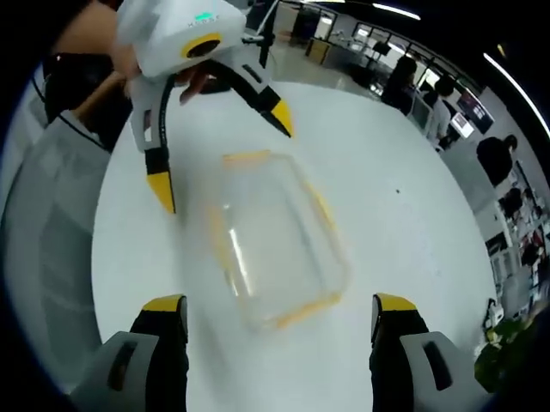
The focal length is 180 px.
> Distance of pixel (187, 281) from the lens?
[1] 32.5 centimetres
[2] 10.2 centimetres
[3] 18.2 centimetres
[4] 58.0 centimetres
3
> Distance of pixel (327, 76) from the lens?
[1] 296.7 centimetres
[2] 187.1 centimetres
1
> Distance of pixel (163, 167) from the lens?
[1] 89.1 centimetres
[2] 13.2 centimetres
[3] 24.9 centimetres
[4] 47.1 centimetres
2
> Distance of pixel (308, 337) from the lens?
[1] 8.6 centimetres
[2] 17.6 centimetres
2
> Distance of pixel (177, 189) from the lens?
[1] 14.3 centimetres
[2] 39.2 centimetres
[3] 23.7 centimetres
3
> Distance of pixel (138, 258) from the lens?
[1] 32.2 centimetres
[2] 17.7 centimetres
2
